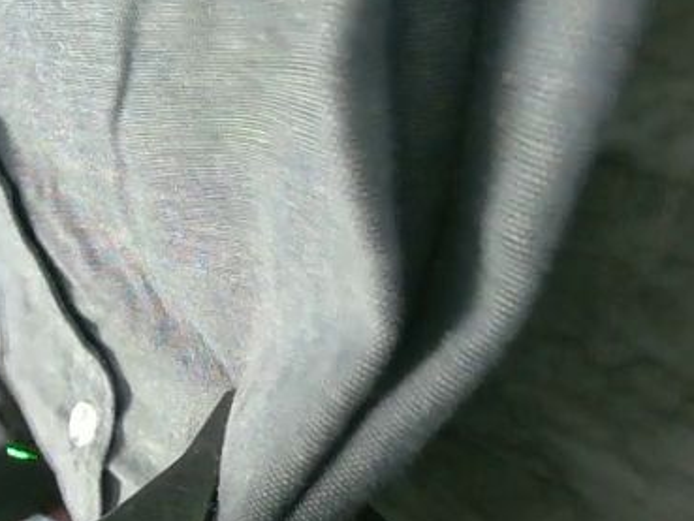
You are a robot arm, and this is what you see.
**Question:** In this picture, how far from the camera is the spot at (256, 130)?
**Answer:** 110 millimetres, roughly.

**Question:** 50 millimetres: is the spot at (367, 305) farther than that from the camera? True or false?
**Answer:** true

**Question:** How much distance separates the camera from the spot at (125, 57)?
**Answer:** Looks like 142 millimetres.

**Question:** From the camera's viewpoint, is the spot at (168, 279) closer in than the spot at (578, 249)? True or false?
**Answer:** false

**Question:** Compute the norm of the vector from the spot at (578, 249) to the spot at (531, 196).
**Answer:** Best guess: 8 millimetres.

